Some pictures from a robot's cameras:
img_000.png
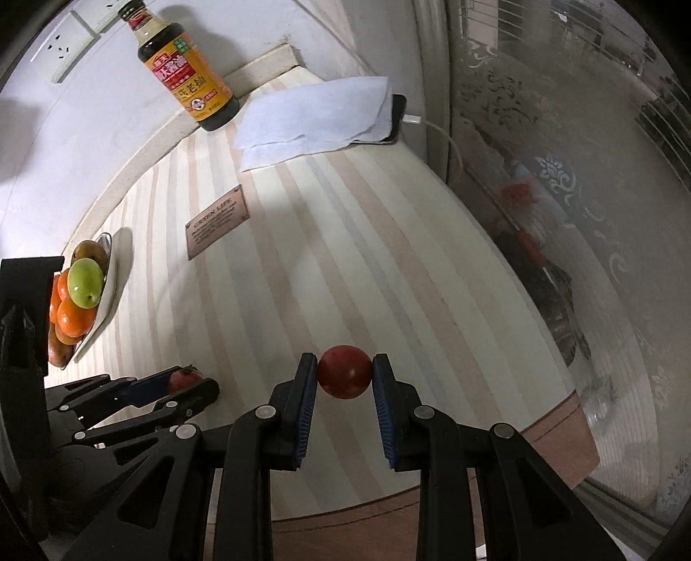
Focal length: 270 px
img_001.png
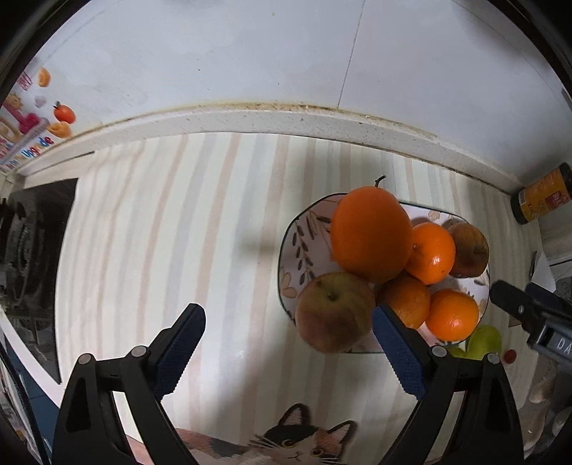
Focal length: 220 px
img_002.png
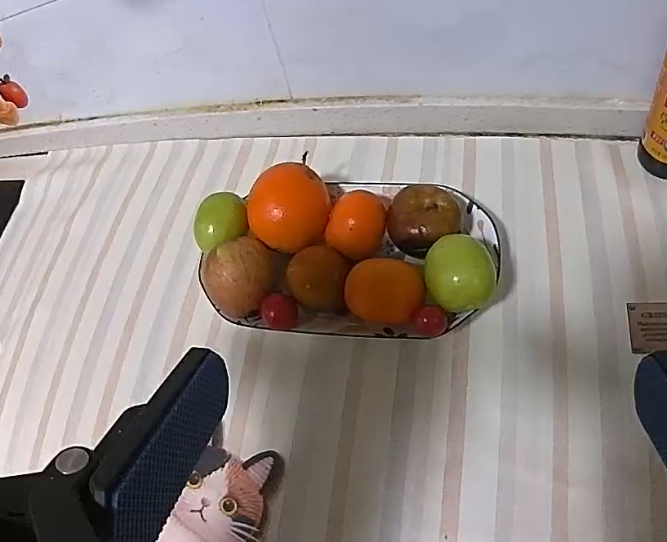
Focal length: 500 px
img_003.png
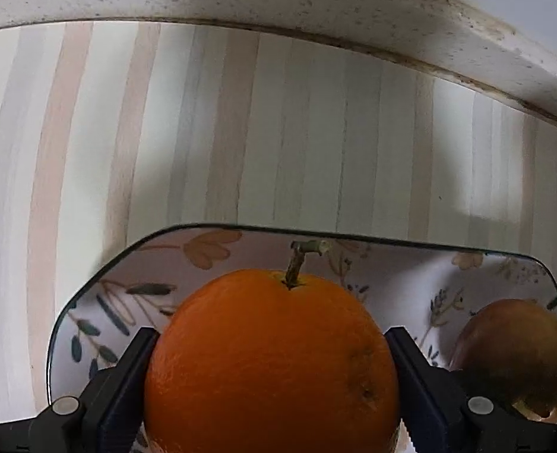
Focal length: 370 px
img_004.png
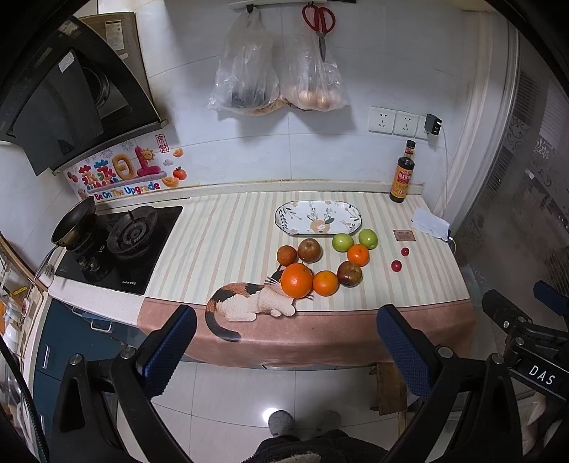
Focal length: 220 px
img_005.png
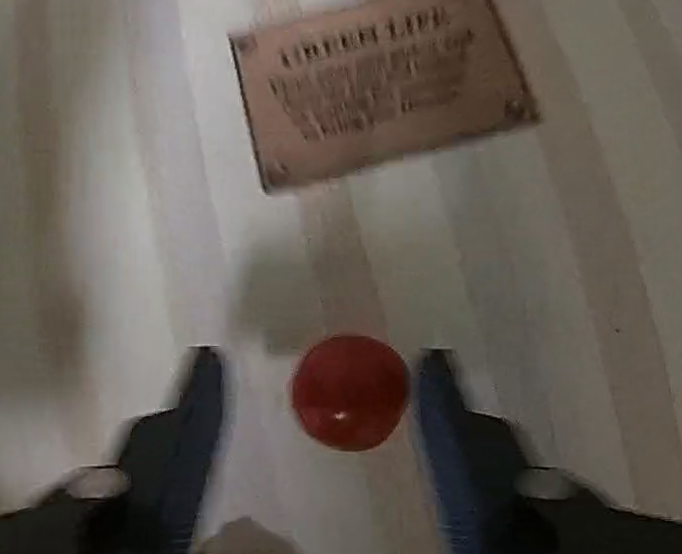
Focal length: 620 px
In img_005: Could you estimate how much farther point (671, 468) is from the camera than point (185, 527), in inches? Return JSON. {"estimate_in": 2.2}
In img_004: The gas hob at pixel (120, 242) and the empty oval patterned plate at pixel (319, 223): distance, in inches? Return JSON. {"estimate_in": 29.3}
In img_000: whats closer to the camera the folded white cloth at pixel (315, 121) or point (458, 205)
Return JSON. {"estimate": "point (458, 205)"}
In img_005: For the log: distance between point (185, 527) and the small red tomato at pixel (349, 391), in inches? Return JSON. {"estimate_in": 2.1}
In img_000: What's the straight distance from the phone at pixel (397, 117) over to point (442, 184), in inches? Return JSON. {"estimate_in": 3.0}
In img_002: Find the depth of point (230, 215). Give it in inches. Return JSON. {"estimate_in": 17.6}
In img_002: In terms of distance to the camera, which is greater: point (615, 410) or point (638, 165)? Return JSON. {"estimate": "point (638, 165)"}
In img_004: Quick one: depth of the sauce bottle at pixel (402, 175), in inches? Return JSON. {"estimate_in": 26.2}
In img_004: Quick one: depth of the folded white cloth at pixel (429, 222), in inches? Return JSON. {"estimate_in": 25.7}
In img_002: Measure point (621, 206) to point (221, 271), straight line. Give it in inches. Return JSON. {"estimate_in": 14.9}
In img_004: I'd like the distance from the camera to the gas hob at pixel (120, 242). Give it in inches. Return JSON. {"estimate_in": 26.1}
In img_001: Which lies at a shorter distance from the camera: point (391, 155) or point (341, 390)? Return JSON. {"estimate": "point (341, 390)"}
